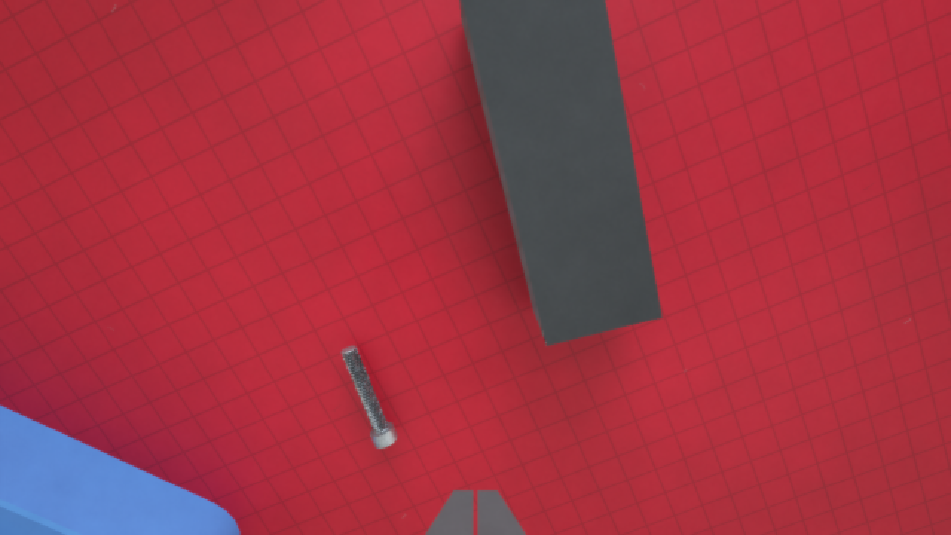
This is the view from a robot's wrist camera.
<question>Gripper needs to go left or right to reach the bolt?</question>
<answer>Hmm, left.</answer>
<question>How should I move — left/right, up/down — so the gripper aims at the block?</question>
<answer>Roughly 2.4 cm to the right and 7.6 cm up.</answer>
<question>whats the distance to pixel column 696, row 138 from the gripper fingers</question>
<answer>It measures 13.4 cm.</answer>
<question>how much do i slide the jaws over and up or down so they're lined up on pixel column 61, row 43</question>
<answer>Move 13.2 cm to the left and 11.3 cm up to align with pixel column 61, row 43.</answer>
<question>how far sideways is pixel column 547, row 449 from the tool tip</question>
<answer>2.9 cm to the right, more or less.</answer>
<question>Along the approach axis only, how far from the fingertips to the bolt?</question>
<answer>I'd say 6.9 cm.</answer>
